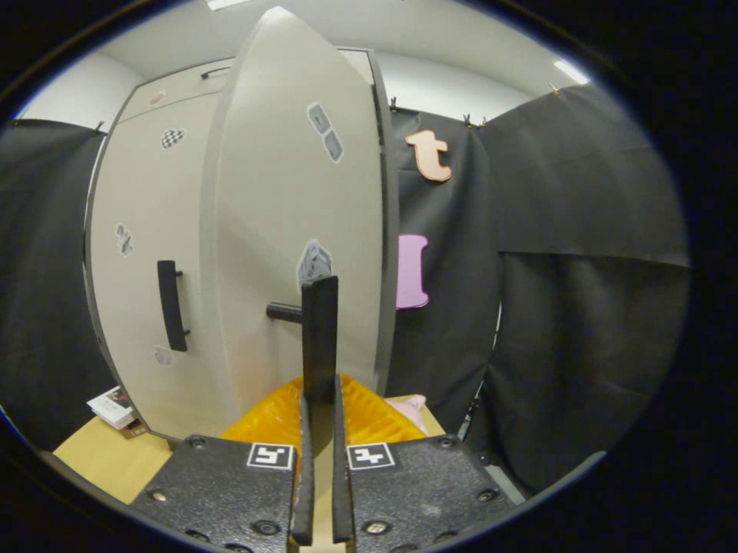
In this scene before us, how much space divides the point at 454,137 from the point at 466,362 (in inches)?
49.03

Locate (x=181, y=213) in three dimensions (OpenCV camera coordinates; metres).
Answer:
(-0.259, -0.105, 0.263)

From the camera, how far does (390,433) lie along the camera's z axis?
0.247 feet

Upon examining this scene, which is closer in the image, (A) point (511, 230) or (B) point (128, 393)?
(B) point (128, 393)

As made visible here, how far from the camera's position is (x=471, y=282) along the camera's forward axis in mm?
1052

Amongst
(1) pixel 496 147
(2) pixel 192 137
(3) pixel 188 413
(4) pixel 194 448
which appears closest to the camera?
(4) pixel 194 448

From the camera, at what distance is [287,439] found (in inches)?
2.67

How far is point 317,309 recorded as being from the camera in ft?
0.370

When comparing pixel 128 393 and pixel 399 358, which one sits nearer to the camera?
pixel 128 393

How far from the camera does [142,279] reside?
0.257 m

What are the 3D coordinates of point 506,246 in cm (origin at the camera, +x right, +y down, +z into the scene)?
(63.2, -15.0, 98.6)

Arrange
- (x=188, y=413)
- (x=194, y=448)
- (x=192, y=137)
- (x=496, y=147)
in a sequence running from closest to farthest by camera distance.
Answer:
(x=194, y=448) < (x=192, y=137) < (x=188, y=413) < (x=496, y=147)

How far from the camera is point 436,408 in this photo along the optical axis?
1.141 metres

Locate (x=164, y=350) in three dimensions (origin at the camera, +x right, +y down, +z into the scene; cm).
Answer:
(-32.7, 14.1, 28.3)

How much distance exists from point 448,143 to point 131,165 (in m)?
1.198

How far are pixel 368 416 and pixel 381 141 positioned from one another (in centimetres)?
36.2

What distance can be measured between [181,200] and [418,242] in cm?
84.4

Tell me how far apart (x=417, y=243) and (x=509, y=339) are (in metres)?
0.665

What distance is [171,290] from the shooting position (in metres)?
0.245

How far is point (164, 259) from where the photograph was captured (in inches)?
10.42

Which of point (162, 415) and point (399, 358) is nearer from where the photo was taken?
point (162, 415)

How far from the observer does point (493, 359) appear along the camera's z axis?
1062mm

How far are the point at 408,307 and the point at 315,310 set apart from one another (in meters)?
0.902
